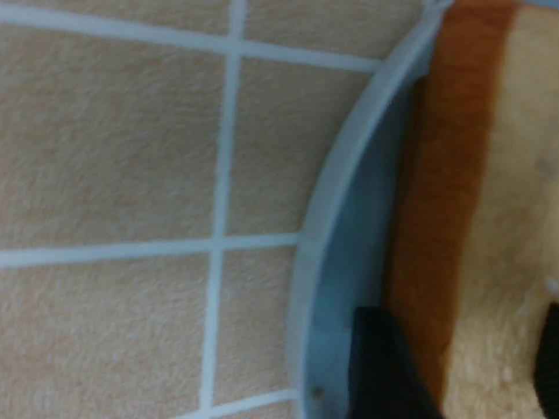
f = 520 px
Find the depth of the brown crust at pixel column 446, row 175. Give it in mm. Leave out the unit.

105

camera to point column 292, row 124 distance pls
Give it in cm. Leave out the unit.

11.5

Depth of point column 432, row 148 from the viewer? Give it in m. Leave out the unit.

0.108

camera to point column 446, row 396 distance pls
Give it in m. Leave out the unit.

0.108

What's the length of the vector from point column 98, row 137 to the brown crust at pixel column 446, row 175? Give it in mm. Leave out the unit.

67

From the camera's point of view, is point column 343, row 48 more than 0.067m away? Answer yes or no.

Yes.

